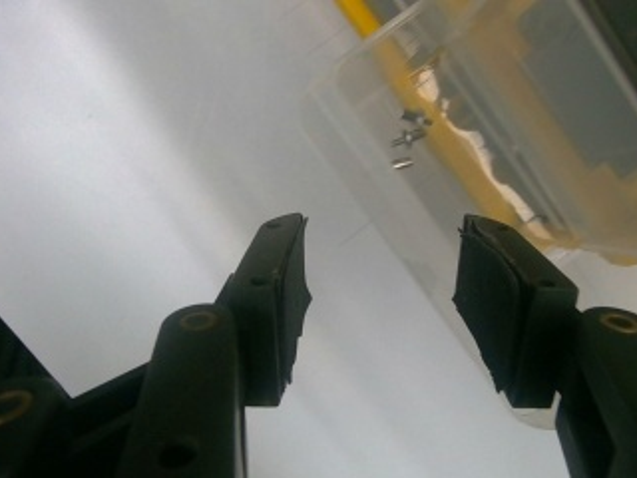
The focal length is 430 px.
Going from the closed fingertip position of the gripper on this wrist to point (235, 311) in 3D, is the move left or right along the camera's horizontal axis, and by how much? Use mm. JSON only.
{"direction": "left", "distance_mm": 31}

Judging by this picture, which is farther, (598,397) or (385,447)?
(385,447)

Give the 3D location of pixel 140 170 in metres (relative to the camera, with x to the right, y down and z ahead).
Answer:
(-0.120, -0.046, 0.301)

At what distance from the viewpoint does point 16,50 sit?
11.50 inches

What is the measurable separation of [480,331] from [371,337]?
0.227 m

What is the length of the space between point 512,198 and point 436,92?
86mm

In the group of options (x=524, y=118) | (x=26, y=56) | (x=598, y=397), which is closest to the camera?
(x=598, y=397)

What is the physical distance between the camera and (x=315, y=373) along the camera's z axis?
31.5 cm

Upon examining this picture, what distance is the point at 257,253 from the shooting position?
0.295 ft

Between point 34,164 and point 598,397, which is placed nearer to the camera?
point 598,397

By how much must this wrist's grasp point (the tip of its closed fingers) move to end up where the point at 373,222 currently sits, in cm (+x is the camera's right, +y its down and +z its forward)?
(2.4, -2.1, 19.9)

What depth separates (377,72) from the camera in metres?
0.302

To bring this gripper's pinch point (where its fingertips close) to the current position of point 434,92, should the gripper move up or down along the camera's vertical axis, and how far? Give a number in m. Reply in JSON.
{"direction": "up", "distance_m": 0.106}

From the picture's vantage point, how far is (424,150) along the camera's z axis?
30.8 cm

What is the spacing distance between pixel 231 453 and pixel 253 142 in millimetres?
271

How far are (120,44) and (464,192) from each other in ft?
0.844

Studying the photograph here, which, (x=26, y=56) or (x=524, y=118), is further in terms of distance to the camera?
(x=26, y=56)

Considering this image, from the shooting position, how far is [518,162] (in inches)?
7.88

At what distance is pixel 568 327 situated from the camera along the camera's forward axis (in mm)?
74

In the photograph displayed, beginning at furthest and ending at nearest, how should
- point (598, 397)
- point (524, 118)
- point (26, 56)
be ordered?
point (26, 56), point (524, 118), point (598, 397)

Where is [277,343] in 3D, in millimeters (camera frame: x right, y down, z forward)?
(-7, 19, 80)

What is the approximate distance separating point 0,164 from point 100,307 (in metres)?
0.113

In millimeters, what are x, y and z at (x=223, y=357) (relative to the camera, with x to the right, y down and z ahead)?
(-14, 18, 65)

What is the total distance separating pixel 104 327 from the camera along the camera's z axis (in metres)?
0.305

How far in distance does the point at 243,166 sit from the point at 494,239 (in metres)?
0.234

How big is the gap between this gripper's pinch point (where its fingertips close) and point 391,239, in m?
0.204

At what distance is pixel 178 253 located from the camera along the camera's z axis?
0.305 metres
